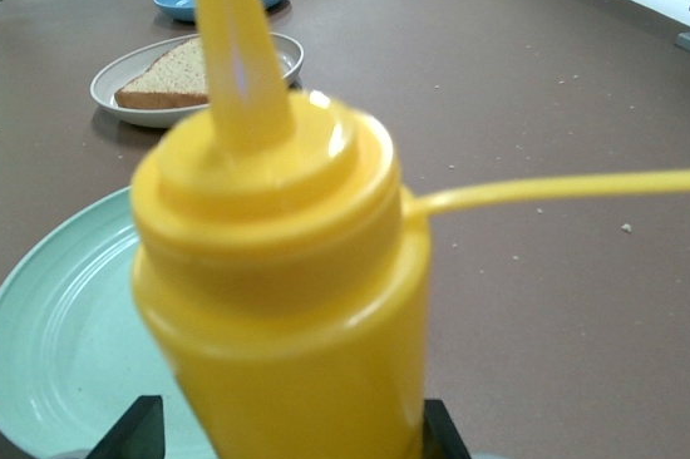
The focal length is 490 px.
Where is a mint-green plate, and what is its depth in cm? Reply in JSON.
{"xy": [65, 353], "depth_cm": 22.6}
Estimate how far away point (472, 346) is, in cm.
21.9
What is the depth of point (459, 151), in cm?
34.7
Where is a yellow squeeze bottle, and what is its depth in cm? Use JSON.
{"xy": [280, 272], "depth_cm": 5.6}
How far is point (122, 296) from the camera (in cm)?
25.4
